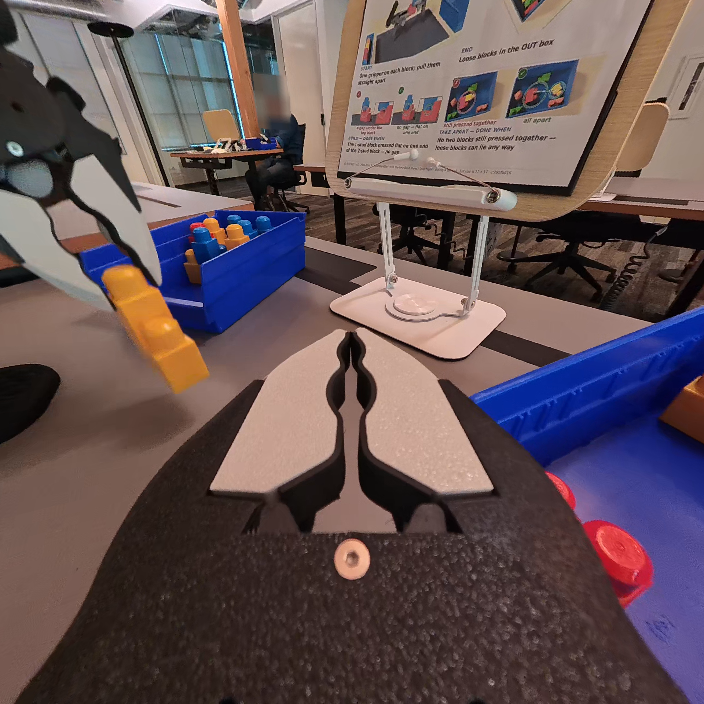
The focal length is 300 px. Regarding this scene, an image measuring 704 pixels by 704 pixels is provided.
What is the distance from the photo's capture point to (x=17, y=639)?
164 millimetres

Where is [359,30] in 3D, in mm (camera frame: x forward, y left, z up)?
(356, -9, 387)

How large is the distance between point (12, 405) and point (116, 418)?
0.103 meters

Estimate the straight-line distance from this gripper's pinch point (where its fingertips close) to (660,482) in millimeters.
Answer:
264

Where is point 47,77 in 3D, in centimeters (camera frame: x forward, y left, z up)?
(437.4, 450.9, 406.9)

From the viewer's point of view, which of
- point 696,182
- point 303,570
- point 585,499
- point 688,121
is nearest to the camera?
point 303,570

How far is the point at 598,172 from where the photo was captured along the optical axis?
9.23 inches

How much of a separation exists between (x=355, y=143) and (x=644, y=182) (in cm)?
186.1

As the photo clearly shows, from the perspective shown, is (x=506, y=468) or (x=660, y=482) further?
(x=660, y=482)

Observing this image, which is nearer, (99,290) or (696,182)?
(99,290)

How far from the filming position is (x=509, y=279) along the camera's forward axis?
2197 millimetres

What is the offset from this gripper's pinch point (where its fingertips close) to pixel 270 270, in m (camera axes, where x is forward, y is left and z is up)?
(0.348, 0.135, 0.127)

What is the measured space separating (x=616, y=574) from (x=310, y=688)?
0.544 feet

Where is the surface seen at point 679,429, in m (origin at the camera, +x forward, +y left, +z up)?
(0.254, -0.282, -0.067)

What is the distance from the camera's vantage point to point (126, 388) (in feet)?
1.083

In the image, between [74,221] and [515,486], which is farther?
[74,221]

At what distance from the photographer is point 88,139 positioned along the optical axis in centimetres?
19.9

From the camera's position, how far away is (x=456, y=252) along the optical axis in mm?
2680

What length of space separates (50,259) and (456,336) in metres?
0.386

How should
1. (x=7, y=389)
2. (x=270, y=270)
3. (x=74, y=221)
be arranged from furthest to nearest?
(x=74, y=221) → (x=270, y=270) → (x=7, y=389)

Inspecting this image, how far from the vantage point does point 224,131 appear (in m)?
2.895

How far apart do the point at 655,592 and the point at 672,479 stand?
95mm

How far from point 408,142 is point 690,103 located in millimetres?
6978

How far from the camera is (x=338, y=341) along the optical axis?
0.116 meters

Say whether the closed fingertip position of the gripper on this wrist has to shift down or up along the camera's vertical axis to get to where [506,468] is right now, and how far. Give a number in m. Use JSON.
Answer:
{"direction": "down", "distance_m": 0.036}

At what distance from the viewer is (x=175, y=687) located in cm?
3.8

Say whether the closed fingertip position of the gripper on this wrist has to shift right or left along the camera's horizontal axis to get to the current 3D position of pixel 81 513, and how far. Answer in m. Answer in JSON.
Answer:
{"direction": "left", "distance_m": 0.201}
